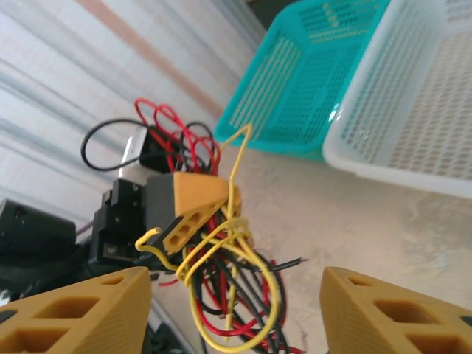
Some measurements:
What's the remaining forward stroke to the white basket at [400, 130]? Tell me briefly.
0.355 metres or so.
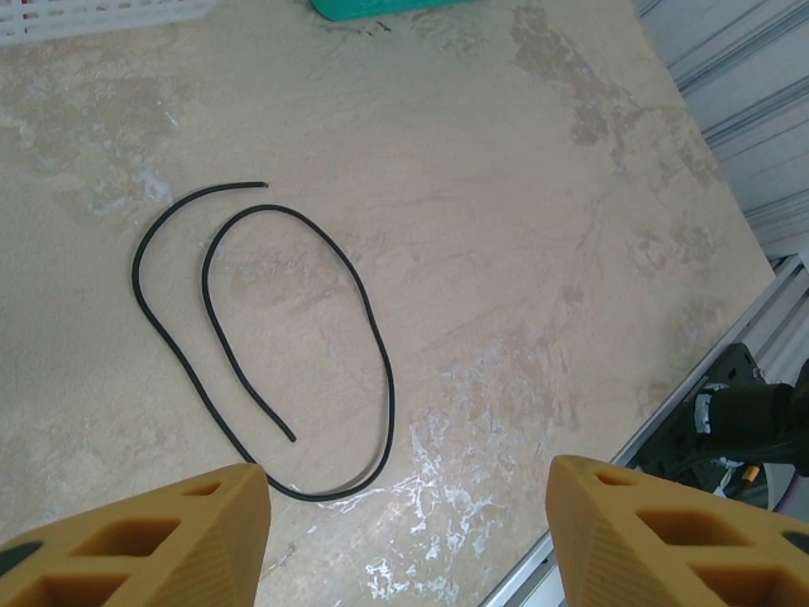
What's the remaining forward stroke to the white basket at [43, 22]? Tell me briefly.
0.199 metres or so.
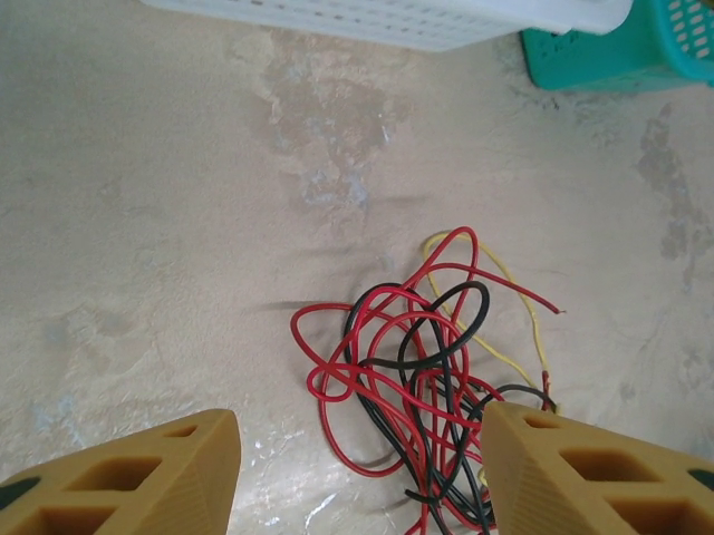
What's the remaining forward stroke to the white basket at [422, 25]? Tell me briefly.
0.185 metres or so.
